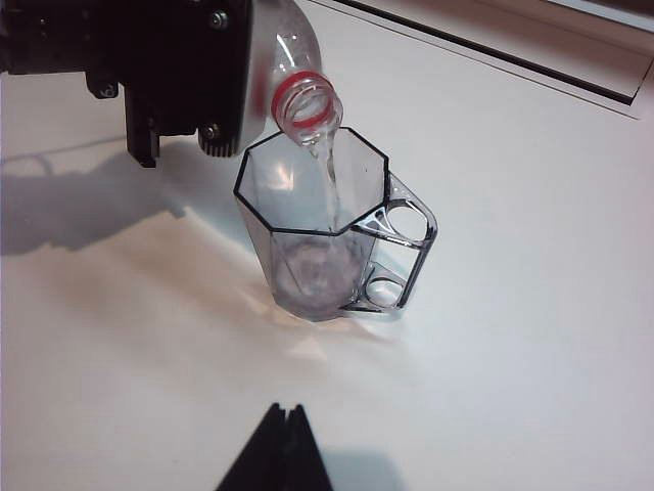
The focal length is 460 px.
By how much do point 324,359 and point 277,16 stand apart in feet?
0.613

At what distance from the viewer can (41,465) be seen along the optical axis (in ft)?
0.808

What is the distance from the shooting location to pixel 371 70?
0.460 m

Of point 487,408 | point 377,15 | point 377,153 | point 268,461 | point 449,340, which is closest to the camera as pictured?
point 268,461

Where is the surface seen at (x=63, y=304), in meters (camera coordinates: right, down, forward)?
(-0.175, 0.039, 0.303)

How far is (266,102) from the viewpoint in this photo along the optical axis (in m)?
0.218

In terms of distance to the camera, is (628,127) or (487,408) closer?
(487,408)

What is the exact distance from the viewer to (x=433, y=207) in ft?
1.166

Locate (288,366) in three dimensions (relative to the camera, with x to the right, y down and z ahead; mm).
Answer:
(-26, 73, 279)

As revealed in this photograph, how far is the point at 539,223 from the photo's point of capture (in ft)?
1.135

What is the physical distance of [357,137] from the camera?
0.246m

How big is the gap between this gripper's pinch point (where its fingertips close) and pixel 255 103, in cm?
15.6

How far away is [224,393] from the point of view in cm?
26.9

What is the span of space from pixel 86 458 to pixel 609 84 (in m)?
0.517

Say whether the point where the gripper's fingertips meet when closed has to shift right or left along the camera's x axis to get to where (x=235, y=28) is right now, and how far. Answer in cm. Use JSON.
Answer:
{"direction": "left", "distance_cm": 2.9}

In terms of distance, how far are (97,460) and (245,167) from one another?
175 millimetres

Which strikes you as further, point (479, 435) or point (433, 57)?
point (433, 57)

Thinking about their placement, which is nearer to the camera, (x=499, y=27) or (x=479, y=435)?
(x=479, y=435)

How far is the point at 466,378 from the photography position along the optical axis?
0.275 m

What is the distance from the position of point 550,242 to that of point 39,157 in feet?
1.334

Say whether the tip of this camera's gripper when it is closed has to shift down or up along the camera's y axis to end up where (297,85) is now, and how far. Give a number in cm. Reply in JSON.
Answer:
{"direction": "up", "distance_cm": 10.8}

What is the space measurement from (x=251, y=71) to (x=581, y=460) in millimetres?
257

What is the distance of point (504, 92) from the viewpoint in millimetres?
439

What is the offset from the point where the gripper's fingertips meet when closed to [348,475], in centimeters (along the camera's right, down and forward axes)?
(1.7, 8.3, 14.8)

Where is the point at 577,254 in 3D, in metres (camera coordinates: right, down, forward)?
(0.173, 0.007, 0.329)

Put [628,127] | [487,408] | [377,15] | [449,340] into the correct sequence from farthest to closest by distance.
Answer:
[377,15], [628,127], [449,340], [487,408]

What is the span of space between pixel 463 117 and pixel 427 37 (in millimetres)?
132
